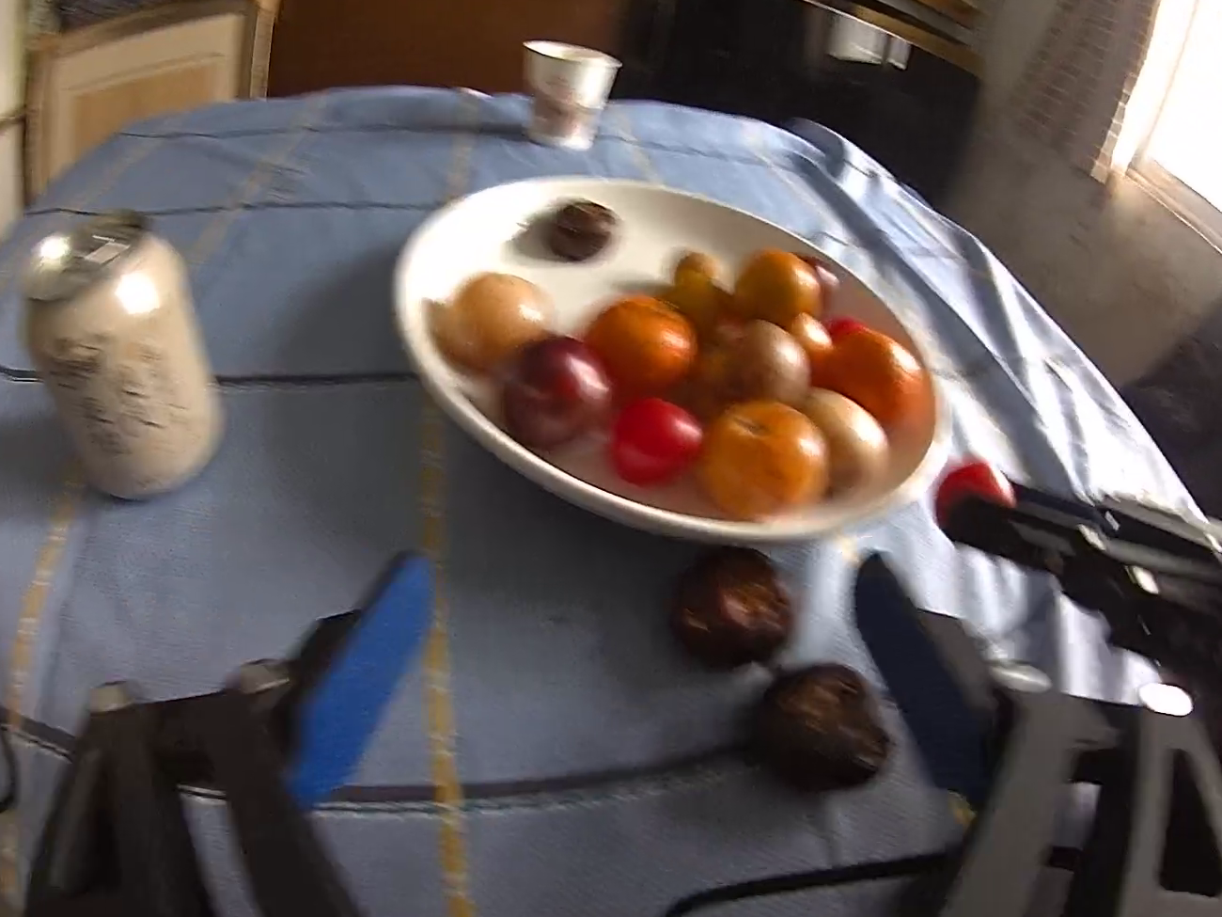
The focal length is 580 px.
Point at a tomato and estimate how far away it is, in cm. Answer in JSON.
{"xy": [654, 441], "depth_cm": 19.2}
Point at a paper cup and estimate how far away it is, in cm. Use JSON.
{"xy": [571, 80], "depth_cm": 42.1}
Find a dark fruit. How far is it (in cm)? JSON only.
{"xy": [816, 725], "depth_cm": 14.4}
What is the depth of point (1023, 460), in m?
0.293
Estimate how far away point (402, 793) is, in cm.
12.2
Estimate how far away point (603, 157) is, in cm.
46.9
